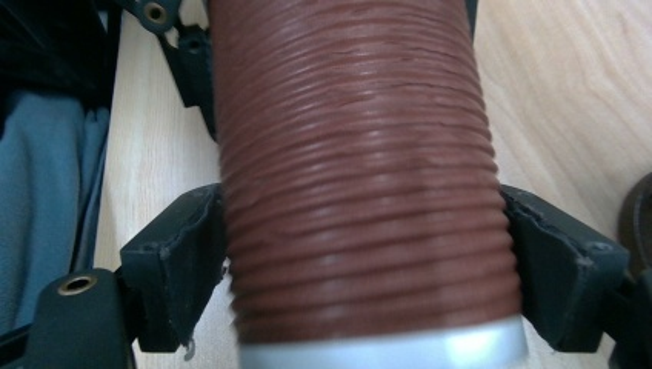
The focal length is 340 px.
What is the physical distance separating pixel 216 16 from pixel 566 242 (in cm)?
8.7

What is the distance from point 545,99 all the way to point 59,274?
282 millimetres

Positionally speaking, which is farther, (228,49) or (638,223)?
(638,223)

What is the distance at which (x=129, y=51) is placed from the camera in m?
0.26

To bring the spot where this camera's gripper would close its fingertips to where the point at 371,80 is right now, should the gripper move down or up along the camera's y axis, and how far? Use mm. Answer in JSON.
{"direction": "up", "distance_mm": 25}

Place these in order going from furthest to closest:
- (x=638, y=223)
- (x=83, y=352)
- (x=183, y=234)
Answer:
(x=638, y=223), (x=183, y=234), (x=83, y=352)

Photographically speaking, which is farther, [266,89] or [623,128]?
[623,128]

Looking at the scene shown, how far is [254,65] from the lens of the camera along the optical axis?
65 millimetres

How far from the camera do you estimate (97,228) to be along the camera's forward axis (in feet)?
0.64

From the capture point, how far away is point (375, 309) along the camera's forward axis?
0.05 meters

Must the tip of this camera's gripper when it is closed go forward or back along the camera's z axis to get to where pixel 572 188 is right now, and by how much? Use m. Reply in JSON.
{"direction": "forward", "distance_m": 0.061}

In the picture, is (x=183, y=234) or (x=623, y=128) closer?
(x=183, y=234)

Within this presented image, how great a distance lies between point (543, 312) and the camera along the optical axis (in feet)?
0.23

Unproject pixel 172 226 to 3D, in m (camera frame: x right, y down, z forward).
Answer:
(-0.033, 0.009, 0.072)

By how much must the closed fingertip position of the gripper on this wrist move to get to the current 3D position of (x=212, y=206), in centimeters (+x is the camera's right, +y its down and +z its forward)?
(-3.7, -0.1, -2.8)

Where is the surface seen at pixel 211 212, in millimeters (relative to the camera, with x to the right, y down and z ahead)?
(-28, 7, 82)

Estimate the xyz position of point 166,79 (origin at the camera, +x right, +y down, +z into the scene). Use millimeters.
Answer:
(-114, -76, 240)

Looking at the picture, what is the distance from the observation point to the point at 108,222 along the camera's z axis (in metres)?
0.20

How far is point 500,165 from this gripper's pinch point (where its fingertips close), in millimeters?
114

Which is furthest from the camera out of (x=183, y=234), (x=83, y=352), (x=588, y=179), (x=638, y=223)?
(x=588, y=179)

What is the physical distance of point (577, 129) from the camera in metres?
0.19

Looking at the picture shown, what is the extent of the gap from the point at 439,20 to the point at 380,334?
0.197ft

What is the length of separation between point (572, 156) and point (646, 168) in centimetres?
3.4

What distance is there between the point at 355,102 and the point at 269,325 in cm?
4.3

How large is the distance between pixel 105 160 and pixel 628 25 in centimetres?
35.3

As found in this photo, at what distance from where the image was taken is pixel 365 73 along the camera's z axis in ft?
0.19

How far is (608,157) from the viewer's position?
0.18m
